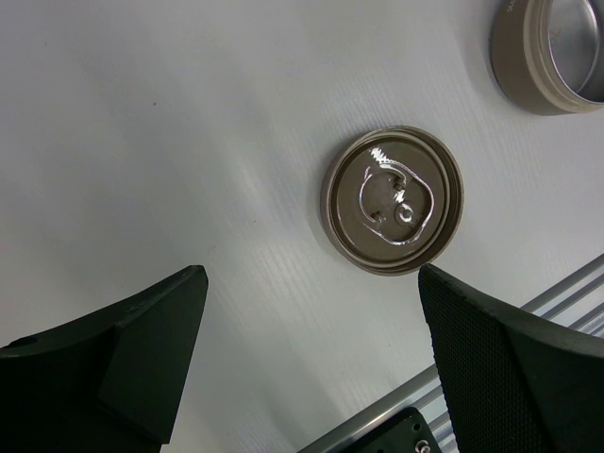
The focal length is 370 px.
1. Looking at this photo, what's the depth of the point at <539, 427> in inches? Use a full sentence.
The image puts the point at <539, 427> at a depth of 2.8 inches.
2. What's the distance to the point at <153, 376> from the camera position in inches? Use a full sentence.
The range from the camera to the point at <153, 376> is 4.0 inches.
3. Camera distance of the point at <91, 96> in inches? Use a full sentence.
Seen from the camera, the point at <91, 96> lies at a depth of 9.3 inches.
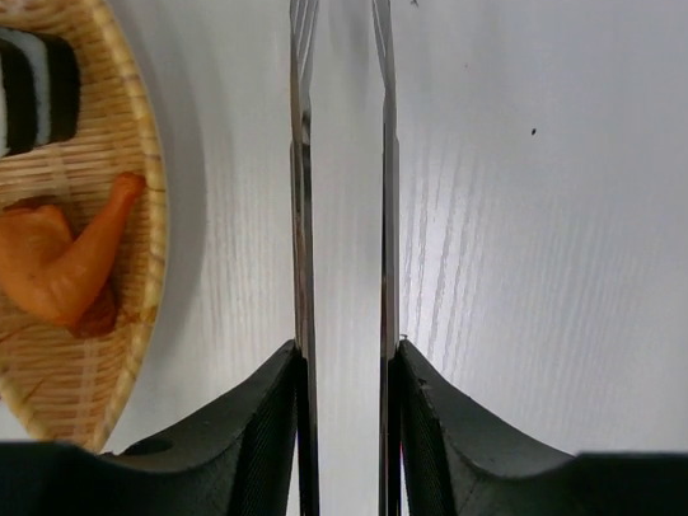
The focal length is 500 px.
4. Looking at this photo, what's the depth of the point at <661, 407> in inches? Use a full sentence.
The image puts the point at <661, 407> at a depth of 9.6 inches.
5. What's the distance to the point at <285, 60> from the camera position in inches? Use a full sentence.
The range from the camera to the point at <285, 60> is 8.5 inches.
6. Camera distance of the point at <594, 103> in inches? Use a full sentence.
Seen from the camera, the point at <594, 103> lies at a depth of 8.5 inches.
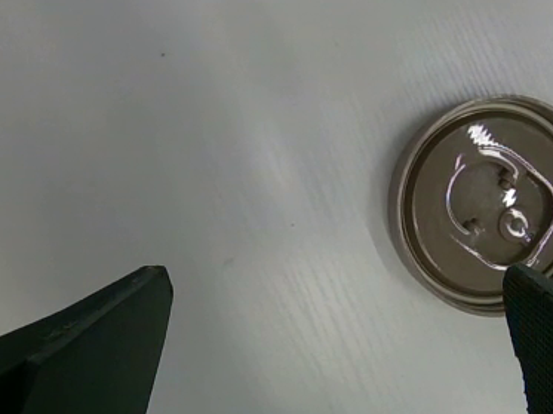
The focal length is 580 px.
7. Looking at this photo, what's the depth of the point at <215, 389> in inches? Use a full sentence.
The image puts the point at <215, 389> at a depth of 11.9 inches.
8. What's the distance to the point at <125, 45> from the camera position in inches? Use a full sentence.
The range from the camera to the point at <125, 45> is 11.1 inches.
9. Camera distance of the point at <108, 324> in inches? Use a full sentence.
Seen from the camera, the point at <108, 324> lies at a depth of 4.5 inches.
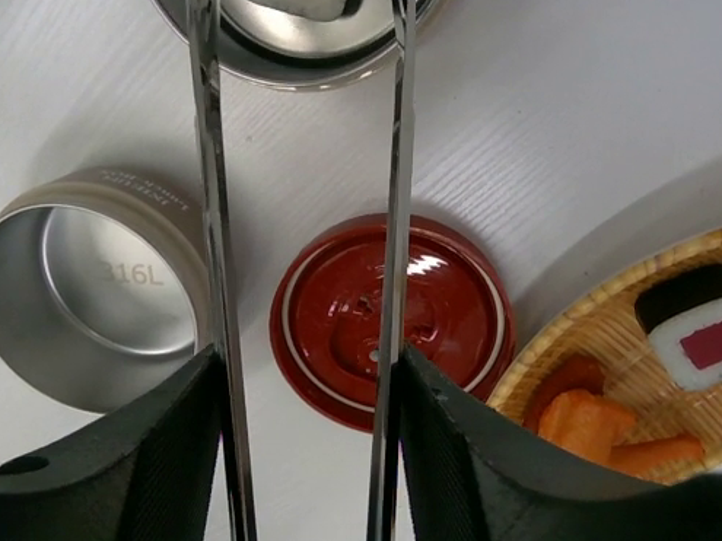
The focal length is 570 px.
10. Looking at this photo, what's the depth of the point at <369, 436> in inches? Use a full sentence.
The image puts the point at <369, 436> at a depth of 12.8 inches.
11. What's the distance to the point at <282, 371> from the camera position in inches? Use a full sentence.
The range from the camera to the point at <282, 371> is 11.4 inches.
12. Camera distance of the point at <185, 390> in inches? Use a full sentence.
Seen from the camera, the point at <185, 390> lies at a depth of 4.1 inches.
